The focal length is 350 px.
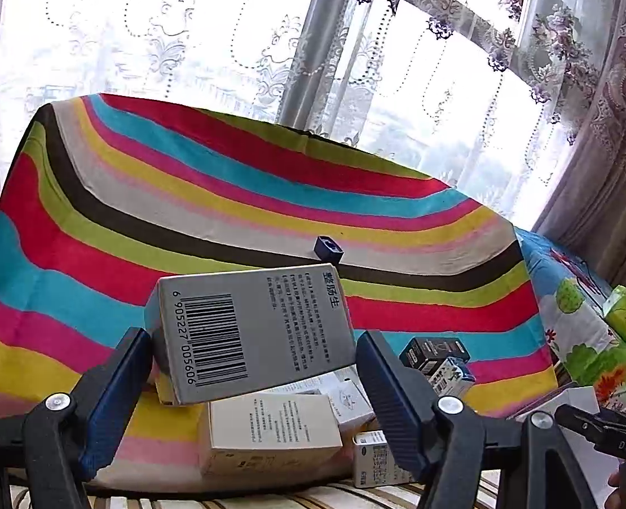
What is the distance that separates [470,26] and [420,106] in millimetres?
260

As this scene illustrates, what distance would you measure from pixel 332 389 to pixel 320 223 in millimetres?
427

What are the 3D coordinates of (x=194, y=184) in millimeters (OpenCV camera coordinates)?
(-204, -122, 570)

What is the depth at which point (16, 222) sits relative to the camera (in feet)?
0.820

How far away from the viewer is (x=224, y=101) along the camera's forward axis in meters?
0.666

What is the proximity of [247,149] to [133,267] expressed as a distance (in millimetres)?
393

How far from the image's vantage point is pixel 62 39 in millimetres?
443

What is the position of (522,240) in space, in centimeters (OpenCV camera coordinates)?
(56.0, -2.9, 80.1)

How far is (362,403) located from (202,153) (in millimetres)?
533

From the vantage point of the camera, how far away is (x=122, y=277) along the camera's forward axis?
349 millimetres

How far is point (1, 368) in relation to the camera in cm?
17.2

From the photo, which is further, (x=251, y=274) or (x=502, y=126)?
(x=502, y=126)

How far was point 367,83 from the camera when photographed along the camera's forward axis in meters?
0.735

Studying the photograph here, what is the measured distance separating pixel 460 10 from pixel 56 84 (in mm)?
927

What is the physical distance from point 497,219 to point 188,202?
632mm

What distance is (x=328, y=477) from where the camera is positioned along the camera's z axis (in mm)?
246

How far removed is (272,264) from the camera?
1.637 ft

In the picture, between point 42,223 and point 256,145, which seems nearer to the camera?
point 42,223

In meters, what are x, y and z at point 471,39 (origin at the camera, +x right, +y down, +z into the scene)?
(0.423, -0.520, 0.686)

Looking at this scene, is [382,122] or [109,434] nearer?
[109,434]

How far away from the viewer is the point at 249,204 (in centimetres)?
61.6

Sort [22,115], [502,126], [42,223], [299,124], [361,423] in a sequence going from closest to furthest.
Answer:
[361,423] → [42,223] → [22,115] → [299,124] → [502,126]

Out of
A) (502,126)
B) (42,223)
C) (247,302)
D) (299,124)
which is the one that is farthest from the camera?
(502,126)
